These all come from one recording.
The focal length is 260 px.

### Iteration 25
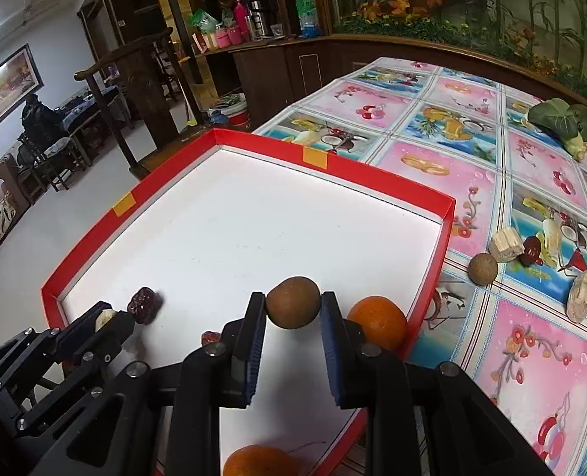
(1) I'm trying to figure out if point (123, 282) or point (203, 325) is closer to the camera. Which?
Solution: Going with point (203, 325).

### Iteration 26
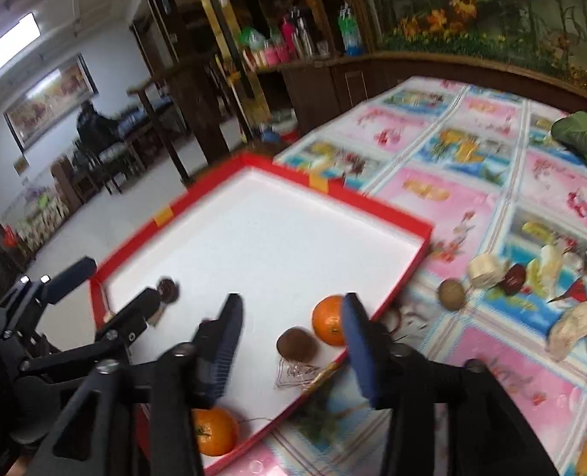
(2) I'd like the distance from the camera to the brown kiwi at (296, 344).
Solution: Its depth is about 15.7 cm.
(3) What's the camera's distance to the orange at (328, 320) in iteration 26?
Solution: It's 15.0 cm away.
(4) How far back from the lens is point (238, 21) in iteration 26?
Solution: About 144.8 cm from the camera.

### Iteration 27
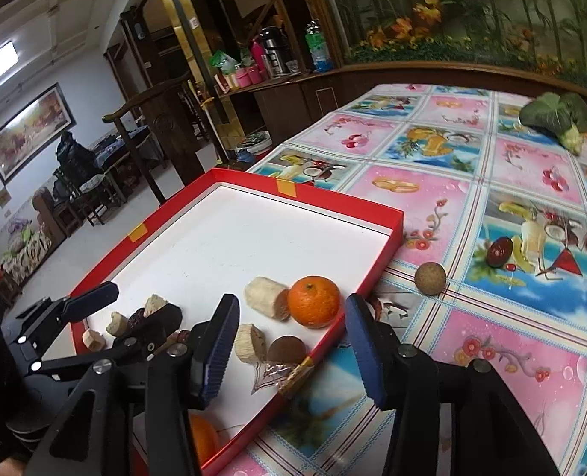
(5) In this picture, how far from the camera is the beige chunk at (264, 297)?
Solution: 16.6 cm from the camera.
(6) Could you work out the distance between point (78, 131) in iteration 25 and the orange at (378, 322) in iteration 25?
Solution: Close to 371.4 cm.
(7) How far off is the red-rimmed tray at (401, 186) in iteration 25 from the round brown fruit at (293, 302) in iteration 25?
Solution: I get 13.4 cm.
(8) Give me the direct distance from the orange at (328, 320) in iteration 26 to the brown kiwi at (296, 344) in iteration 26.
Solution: roughly 2.7 cm
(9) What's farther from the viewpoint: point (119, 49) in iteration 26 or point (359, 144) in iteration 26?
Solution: Point (119, 49) in iteration 26.
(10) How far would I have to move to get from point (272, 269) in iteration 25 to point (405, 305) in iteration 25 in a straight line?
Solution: Best guess: 9.1 cm.
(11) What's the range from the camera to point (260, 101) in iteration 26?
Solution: 194.6 cm.
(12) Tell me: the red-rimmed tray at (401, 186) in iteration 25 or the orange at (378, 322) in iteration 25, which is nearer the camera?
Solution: That's the orange.
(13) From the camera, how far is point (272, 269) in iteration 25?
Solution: Maybe 17.8 cm.
